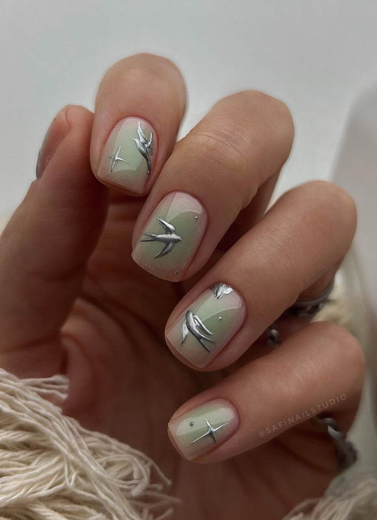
> Along the viewing direction, how far away is the silver ring at (338, 442)?
(A) 36.6 cm
(B) 17.3 cm
B
